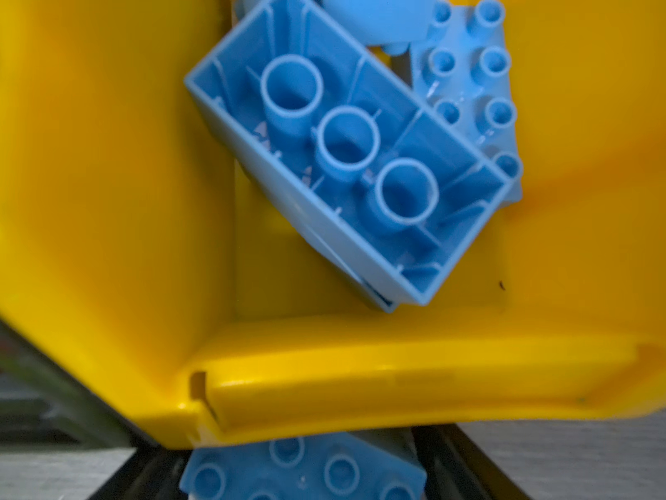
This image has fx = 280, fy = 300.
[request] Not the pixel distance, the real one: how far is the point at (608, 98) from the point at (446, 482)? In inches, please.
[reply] About 3.8 inches.
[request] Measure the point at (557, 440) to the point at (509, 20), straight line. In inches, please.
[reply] About 5.2 inches.
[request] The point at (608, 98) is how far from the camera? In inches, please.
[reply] About 2.8 inches.
